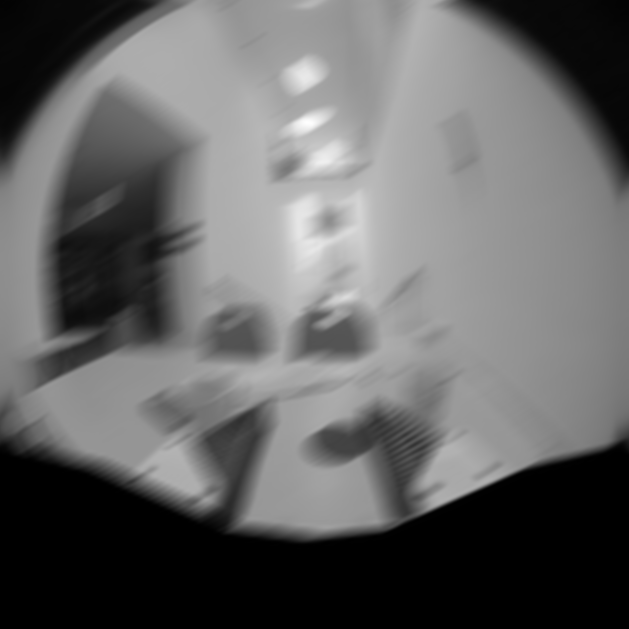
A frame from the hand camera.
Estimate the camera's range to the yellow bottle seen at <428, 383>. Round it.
0.3 m
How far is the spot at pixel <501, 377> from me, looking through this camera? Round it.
1.4 m
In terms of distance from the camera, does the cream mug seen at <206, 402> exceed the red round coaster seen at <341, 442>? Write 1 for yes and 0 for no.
0
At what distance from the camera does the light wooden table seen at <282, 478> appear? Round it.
0.3 m
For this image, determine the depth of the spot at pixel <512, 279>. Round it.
1.3 m
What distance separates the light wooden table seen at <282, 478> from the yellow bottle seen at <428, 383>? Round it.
0.2 m
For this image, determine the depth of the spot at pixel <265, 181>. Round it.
5.2 m
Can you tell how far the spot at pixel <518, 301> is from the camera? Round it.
1.2 m
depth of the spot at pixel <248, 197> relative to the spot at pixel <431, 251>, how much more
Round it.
1.8 m
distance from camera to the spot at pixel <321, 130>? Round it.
5.8 m
